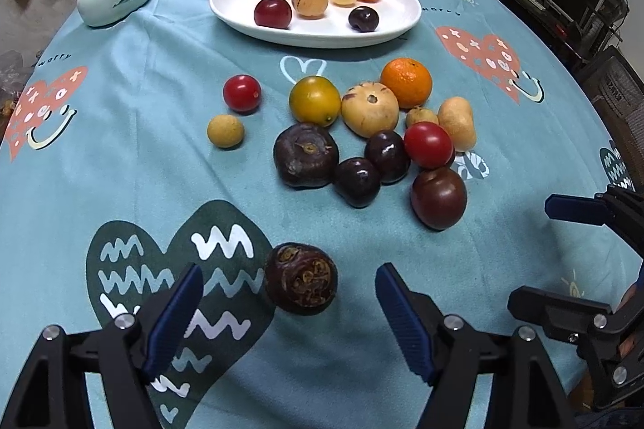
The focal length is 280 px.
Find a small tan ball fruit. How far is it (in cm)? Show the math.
Position in the image: (225, 131)
Edges: (206, 131), (244, 131)
Span in pixels = 244 - 206 = 38 px
Actual span ≈ 2.7 cm
Depth = focal length × actual span / span in pixels = 280 × 2.7 / 38 = 19.9 cm
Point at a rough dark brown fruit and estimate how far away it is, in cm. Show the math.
Position in the image: (301, 280)
Edges: (265, 272), (336, 286)
Span in pixels = √((336 - 265)² + (286 - 272)²) = 72 px
Actual span ≈ 4.0 cm
Depth = focal length × actual span / span in pixels = 280 × 4.0 / 72 = 15.6 cm
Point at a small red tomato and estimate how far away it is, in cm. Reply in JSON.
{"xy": [242, 93], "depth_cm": 20.1}
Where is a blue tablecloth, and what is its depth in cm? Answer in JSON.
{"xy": [61, 185], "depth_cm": 18.6}
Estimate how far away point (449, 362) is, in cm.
5.3
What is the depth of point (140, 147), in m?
0.20
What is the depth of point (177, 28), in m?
0.27
